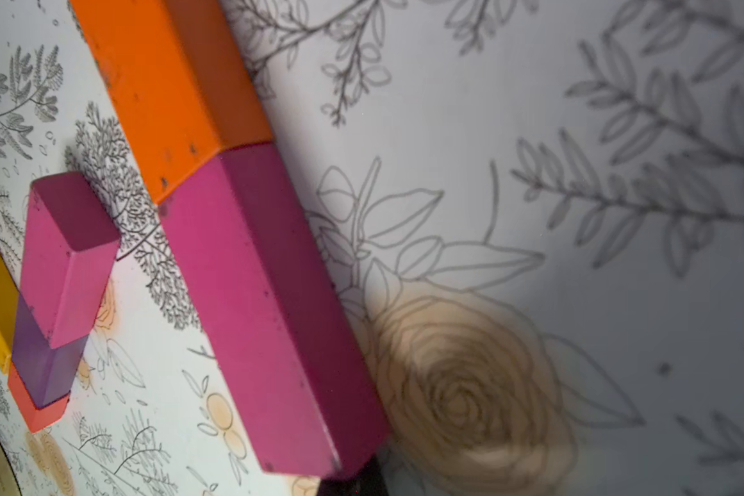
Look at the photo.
(1) How long is the short magenta block near (261,291) in reality, in cm?
Solution: 5.9 centimetres
(2) Depth estimate for the short magenta block near (261,291), please. Give it in cm.
Solution: 7.8 centimetres
